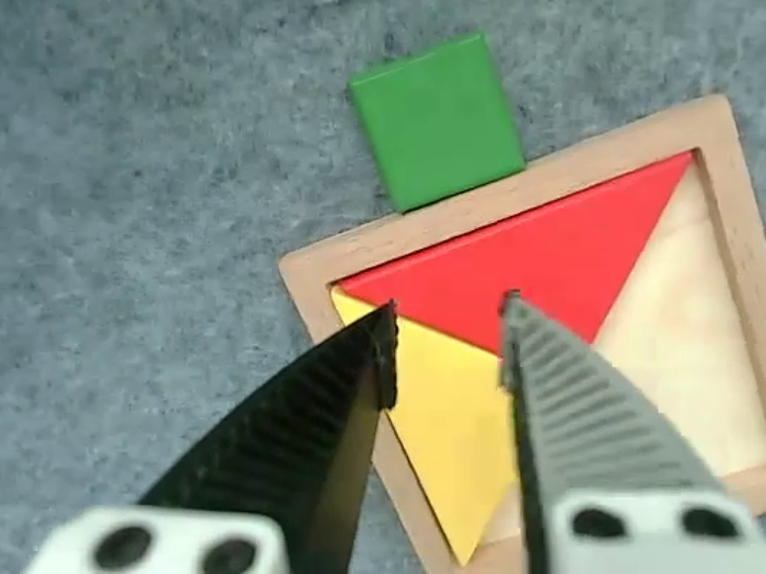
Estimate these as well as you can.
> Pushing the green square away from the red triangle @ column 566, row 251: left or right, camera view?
left
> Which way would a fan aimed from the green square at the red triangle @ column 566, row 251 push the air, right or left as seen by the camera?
right
